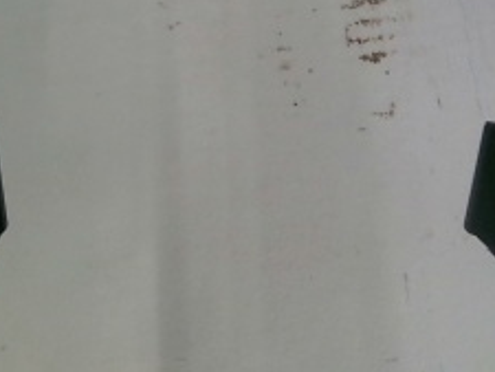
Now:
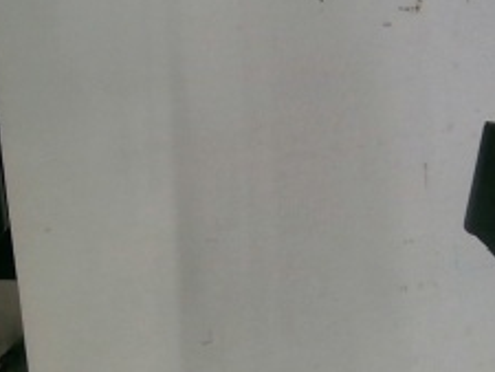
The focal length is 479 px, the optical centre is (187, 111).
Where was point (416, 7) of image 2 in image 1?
[390, 112]
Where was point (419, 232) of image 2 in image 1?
[402, 349]
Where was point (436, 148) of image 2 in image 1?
[416, 258]
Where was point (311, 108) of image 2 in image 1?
[286, 215]
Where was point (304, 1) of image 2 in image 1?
[278, 105]
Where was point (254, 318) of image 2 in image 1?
out of view
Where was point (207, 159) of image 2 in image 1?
[178, 269]
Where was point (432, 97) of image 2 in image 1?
[409, 204]
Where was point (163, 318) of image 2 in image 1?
out of view
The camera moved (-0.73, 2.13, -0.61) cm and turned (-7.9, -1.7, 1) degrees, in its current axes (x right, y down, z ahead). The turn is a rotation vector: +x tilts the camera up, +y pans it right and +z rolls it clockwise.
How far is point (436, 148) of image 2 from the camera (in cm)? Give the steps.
Same point in image 1: (416, 258)
Lens distortion: small
Corrected for the turn = (416, 258) rotated by (7.9, 1.7, -1) degrees = (428, 186)
Parallax in y = 186 - 148 = 38 px
Pixels from centre = 186 - 111 = 75 px
Depth = (focal length * move down - pixels from centre * move ahead) / parallax = (479 * 2.13 - 75 * (-0.61)) / 38 = (1020.27 - (-45.75)) / 38 = 1066.02 / 38 = 28.1 cm
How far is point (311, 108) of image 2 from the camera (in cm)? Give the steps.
Same point in image 1: (286, 215)
Lens distortion: small
Corrected for the turn = (286, 215) rotated by (7.9, 1.7, -1) degrees = (300, 146)
Parallax in y = 146 - 108 = 38 px
Pixels from centre = 146 - 111 = 35 px
Depth = (focal length * move down - pixels from centre * move ahead) / parallax = (479 * 2.13 - 35 * (-0.61)) / 38 = (1020.27 - (-21.35)) / 38 = 1041.62 / 38 = 27.4 cm
